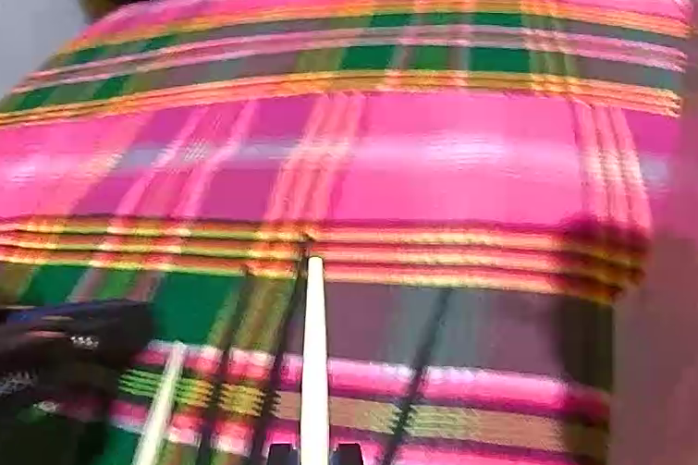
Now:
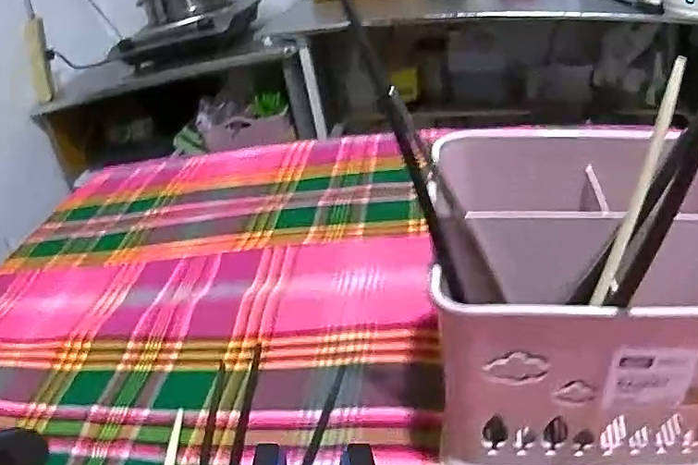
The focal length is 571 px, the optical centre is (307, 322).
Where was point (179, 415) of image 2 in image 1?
[176, 351]
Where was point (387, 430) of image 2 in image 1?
[527, 419]
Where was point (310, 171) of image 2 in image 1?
[384, 5]
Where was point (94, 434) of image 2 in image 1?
hidden
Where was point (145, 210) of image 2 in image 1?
[164, 48]
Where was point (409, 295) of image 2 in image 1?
[545, 181]
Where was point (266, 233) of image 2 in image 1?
[324, 75]
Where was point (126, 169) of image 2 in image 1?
[148, 5]
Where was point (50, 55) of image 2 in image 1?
out of view
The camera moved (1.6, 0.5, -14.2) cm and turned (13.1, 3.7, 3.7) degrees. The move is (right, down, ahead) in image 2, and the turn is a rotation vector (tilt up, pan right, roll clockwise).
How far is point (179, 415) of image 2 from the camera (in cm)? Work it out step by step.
Match in image 1: (176, 351)
Lens distortion: small
Without the rotation = (176, 351) rotated by (-13.1, -3.7, -3.7) degrees = (137, 498)
Disparity in y = 498 - 415 = 83 px
Pixels from centre = 498 - 322 = 176 px
Depth = (focal length × move down - pixels from centre × move ahead) / disparity = (571 × 0.5 - 176 × (-14.2)) / 83 = (285.5 - (-2499.2)) / 83 = 2784.7 / 83 = 33.6 cm
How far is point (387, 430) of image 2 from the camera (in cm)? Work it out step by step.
Match in image 1: (527, 419)
Lens distortion: too large to triangulate
Estimated depth ≈ 30.2 cm
